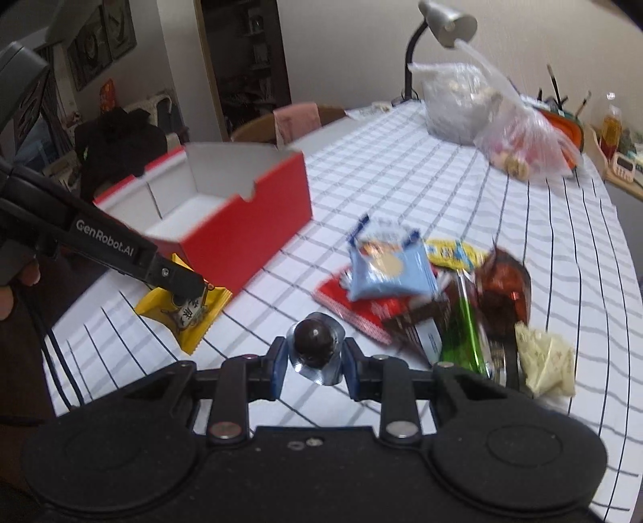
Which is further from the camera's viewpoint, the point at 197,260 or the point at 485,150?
the point at 485,150

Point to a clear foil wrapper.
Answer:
(314, 342)

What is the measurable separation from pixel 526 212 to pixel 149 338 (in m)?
0.576

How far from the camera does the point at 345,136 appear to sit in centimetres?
70.0

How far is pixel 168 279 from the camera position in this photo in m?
0.130

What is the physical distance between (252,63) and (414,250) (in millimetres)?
3567

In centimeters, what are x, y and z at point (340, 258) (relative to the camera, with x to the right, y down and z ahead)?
(3.0, -1.8, 36.6)

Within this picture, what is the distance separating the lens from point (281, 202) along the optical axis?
14.01 inches

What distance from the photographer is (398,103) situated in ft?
2.807

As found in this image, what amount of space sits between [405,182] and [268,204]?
275 millimetres

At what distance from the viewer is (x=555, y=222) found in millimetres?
373

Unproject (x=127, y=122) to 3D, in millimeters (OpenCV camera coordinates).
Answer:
(-1167, -934, 1409)

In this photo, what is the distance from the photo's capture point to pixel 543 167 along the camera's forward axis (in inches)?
16.80

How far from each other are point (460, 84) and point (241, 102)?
319.3cm

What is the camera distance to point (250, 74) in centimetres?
291.2

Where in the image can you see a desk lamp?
(442, 24)

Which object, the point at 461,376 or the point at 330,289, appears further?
the point at 330,289

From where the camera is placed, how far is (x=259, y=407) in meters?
0.238

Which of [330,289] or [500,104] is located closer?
[330,289]
